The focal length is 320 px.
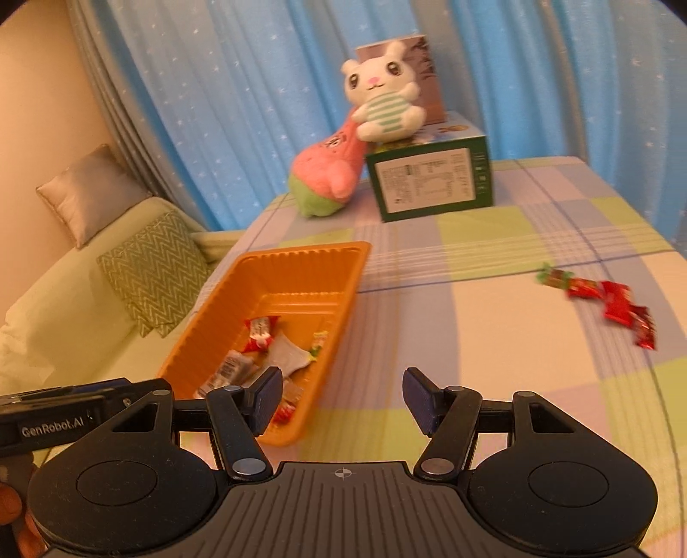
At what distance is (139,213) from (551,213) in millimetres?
1471

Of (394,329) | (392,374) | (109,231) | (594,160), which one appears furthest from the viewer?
(109,231)

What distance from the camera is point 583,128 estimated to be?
50.8 cm

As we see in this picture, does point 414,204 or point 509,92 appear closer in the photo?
point 414,204

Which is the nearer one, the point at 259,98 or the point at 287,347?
the point at 287,347

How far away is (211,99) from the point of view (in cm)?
94.9

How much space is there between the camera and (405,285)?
427mm

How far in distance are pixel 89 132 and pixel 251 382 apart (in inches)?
65.56

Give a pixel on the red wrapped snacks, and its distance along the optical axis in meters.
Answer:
(618, 307), 0.262 meters

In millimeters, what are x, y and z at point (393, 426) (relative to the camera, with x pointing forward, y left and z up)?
(287, -48, -123)

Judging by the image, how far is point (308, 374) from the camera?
0.362 m

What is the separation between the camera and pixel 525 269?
375 mm

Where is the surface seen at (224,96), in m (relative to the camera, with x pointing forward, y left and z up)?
(0.916, 0.417, 0.706)

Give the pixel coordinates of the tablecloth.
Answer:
[472, 343]

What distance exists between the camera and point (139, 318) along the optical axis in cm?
113.8

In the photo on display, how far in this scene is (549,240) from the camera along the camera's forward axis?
1.307 ft

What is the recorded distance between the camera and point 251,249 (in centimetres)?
63.8

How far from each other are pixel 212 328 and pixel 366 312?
20.9 centimetres

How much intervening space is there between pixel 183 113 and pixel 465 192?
1.161 m
